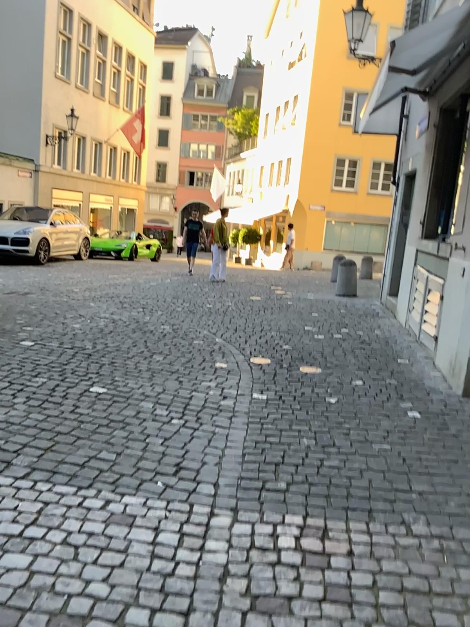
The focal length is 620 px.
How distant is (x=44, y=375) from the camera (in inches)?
178

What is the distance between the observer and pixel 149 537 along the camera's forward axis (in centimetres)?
244

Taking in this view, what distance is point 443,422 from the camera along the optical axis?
13.3 feet

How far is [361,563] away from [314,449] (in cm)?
119

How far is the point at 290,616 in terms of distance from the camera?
79.0 inches

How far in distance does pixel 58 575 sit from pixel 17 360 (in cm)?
299

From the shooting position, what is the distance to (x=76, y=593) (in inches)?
79.9

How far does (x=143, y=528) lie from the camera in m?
2.51

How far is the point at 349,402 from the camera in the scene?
443 cm

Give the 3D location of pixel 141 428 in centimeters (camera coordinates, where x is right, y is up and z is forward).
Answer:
(-55, -68, 364)

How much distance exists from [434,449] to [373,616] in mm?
1703

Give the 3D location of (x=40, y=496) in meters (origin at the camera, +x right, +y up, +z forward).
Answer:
(-0.83, -0.78, 2.65)

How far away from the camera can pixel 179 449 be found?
339 cm

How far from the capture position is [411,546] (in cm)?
249

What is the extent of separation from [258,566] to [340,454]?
1273 millimetres

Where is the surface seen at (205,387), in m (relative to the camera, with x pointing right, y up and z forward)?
(-0.22, -0.55, 4.64)

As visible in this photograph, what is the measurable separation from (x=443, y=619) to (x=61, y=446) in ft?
6.57
